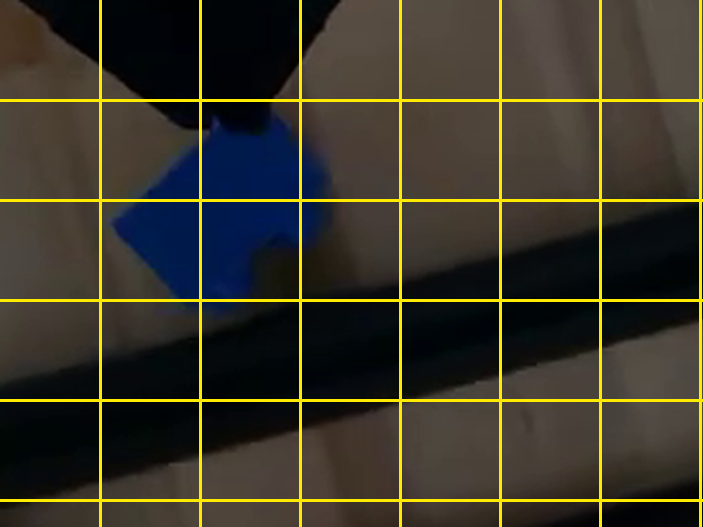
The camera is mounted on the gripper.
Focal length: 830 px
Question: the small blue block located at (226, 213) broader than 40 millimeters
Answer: No

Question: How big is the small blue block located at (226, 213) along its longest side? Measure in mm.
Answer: 33 millimeters

